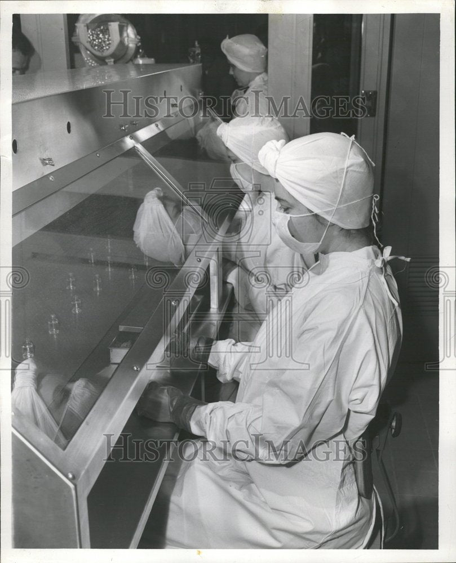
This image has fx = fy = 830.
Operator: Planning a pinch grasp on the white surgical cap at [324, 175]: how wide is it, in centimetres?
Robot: 19.5 cm wide.
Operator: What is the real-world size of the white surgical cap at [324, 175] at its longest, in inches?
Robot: Around 11.5 in long.
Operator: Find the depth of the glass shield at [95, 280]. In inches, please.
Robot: Estimated at 79.0 in.
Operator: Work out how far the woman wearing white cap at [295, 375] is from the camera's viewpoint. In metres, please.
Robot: Looks like 1.898 m.
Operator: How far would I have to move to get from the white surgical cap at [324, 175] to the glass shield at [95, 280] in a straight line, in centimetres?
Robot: Just about 60.9 cm.
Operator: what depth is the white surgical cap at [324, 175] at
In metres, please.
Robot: That's 1.984 m.
